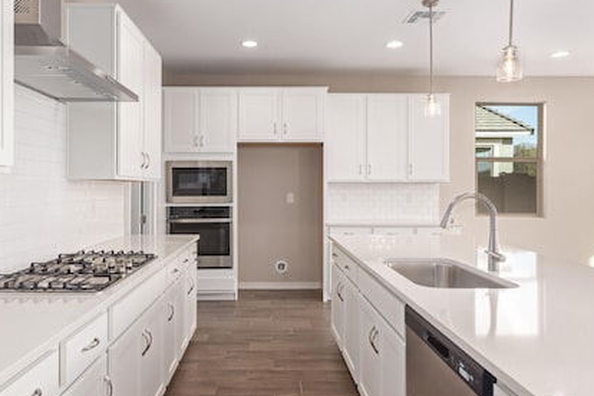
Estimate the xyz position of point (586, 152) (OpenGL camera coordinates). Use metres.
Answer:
(3.58, 0.57, -5.96)

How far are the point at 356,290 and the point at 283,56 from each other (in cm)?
298

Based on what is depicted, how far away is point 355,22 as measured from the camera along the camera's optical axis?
152 inches

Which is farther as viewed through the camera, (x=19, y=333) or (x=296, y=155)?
(x=296, y=155)

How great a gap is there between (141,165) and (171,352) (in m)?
1.23

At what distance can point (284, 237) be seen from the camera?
567 centimetres

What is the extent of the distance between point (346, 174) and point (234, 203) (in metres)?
1.35

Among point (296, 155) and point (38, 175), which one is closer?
point (38, 175)

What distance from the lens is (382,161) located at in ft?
17.6

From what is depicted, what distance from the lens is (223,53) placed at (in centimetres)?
470

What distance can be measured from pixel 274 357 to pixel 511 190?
4.14m

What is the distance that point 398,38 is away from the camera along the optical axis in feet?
14.1

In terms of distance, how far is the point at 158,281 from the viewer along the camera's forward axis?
95.9 inches

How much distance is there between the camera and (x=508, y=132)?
19.8 feet

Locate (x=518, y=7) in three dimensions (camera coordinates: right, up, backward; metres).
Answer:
(1.69, 1.46, -3.61)

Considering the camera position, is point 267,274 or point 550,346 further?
point 267,274

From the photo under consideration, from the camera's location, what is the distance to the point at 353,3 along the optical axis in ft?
11.4

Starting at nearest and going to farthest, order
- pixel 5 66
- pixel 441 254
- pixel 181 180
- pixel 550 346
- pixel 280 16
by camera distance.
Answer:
pixel 550 346 < pixel 5 66 < pixel 441 254 < pixel 280 16 < pixel 181 180

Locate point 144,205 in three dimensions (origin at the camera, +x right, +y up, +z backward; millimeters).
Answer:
(-1578, -79, -4656)

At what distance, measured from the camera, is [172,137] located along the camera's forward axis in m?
4.89

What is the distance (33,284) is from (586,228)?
6.24 meters

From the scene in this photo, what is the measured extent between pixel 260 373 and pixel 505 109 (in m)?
4.70

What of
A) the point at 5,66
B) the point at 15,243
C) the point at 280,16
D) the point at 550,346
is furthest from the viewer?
the point at 280,16
